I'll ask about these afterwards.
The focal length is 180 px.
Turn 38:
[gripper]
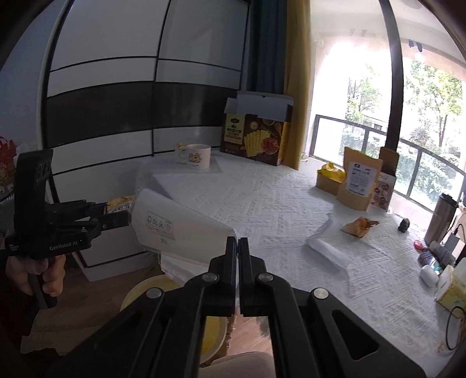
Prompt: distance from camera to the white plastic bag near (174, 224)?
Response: Approx. 143 mm.

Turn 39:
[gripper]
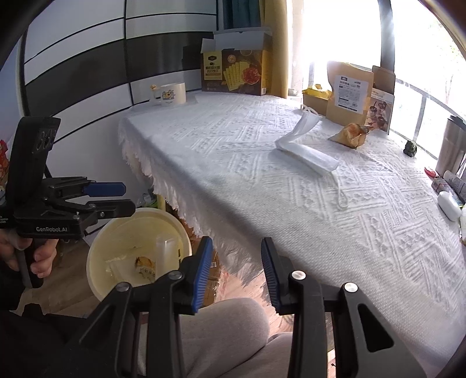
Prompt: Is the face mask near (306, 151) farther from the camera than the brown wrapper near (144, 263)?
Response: No.

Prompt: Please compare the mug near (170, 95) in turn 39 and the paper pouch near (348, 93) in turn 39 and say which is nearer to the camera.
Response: The paper pouch.

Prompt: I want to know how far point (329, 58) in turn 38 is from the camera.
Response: Approx. 1650 mm.

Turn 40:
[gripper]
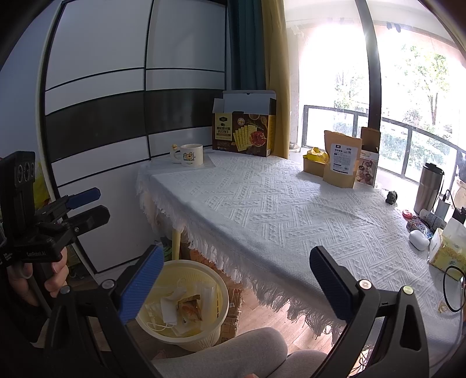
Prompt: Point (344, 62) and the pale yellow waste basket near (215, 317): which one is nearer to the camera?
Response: The pale yellow waste basket near (215, 317).

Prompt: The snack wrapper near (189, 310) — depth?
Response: Approx. 324 mm.

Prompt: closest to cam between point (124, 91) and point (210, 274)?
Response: Point (210, 274).

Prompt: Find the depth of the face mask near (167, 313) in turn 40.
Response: Approx. 335 mm.

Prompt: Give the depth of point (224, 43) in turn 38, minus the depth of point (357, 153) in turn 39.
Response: 505 mm.

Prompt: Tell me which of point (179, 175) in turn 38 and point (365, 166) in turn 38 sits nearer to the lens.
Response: Point (365, 166) in turn 38.

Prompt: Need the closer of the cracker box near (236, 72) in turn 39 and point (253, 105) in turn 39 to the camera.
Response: Point (253, 105) in turn 39.

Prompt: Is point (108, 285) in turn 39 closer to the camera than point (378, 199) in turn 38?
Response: Yes.

